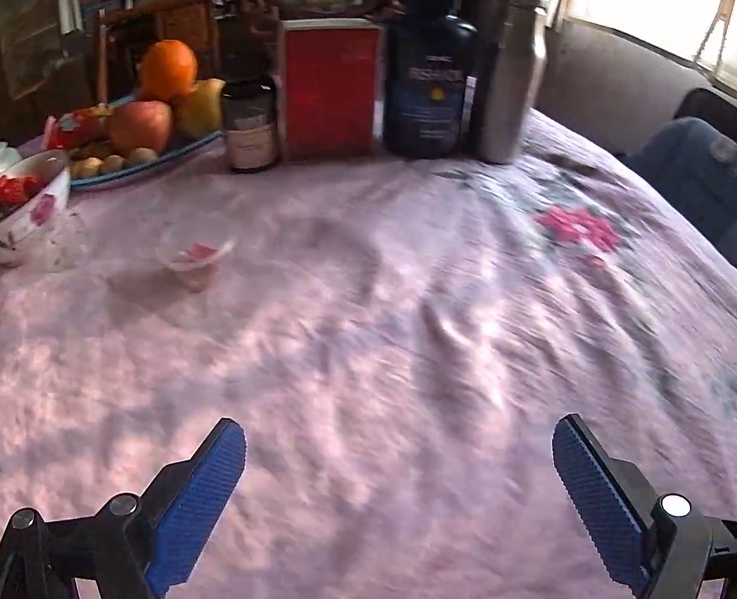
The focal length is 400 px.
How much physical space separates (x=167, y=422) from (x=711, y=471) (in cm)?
31.7

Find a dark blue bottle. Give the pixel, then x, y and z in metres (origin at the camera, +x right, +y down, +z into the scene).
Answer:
(429, 82), at (0.055, -0.208, 0.342)

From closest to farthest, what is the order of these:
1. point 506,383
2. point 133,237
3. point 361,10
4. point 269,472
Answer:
point 269,472 → point 506,383 → point 133,237 → point 361,10

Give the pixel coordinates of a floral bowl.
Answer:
(17,218)

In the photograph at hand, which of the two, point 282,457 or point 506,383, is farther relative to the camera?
point 506,383

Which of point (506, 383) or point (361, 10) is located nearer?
point (506, 383)

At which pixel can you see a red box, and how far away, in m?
[331, 88], 0.345 m

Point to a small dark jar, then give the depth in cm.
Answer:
(250,124), 34.7 cm

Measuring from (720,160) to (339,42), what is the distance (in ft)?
3.06

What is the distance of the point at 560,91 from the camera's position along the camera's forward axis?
1189 millimetres

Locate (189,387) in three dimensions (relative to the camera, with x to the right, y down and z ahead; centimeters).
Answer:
(-10.1, 4.8, 20.8)

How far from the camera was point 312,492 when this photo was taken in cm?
17.2

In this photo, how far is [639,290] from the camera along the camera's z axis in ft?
0.90

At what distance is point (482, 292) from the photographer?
26.5 centimetres

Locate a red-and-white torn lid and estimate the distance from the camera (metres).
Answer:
(195, 263), 0.263 metres

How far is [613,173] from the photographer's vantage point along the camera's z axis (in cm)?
38.9

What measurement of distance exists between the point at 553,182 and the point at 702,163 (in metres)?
0.73

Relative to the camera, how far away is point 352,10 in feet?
1.52

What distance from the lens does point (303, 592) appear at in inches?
5.39

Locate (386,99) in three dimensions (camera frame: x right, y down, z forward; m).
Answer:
(0.015, -0.203, 0.375)

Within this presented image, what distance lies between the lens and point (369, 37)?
315 mm

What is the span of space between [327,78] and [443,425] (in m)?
0.31

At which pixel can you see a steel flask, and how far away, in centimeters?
(514,75), 35.0 centimeters
